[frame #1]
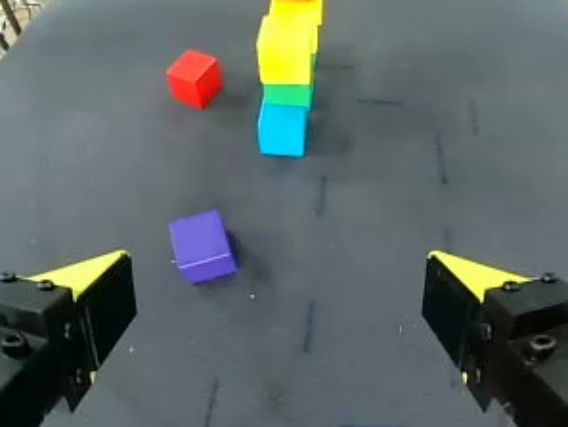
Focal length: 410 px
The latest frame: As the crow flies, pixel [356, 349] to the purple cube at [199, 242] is 105 mm.
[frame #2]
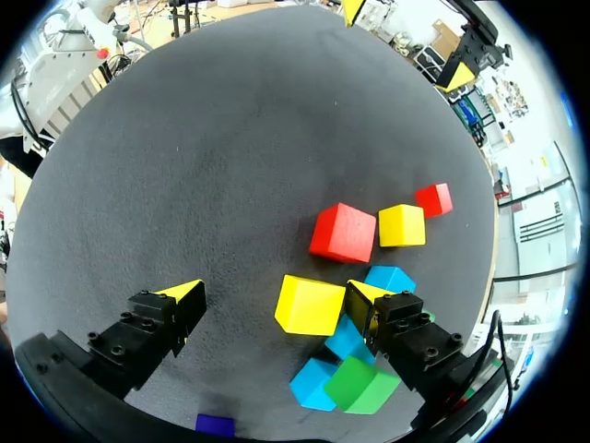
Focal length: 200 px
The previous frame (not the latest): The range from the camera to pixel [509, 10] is 348 mm.
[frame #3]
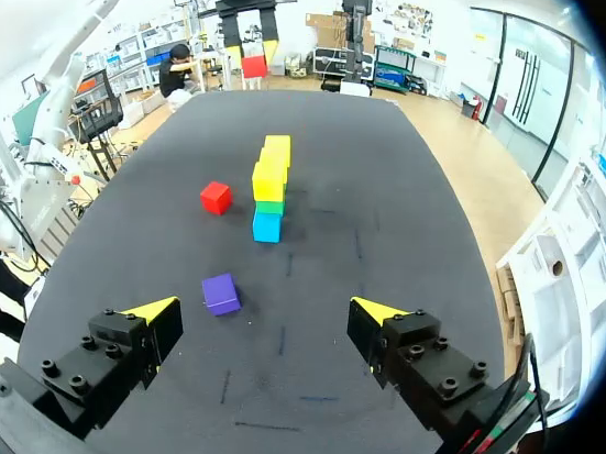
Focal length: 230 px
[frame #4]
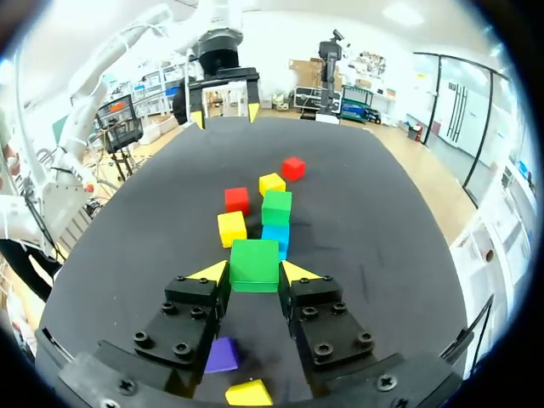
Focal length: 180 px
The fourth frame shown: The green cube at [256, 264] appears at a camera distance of 103 mm.
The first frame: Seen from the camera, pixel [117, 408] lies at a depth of 205 mm.
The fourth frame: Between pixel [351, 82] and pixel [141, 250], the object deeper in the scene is pixel [351, 82].
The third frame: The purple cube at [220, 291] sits 204 mm from the camera.
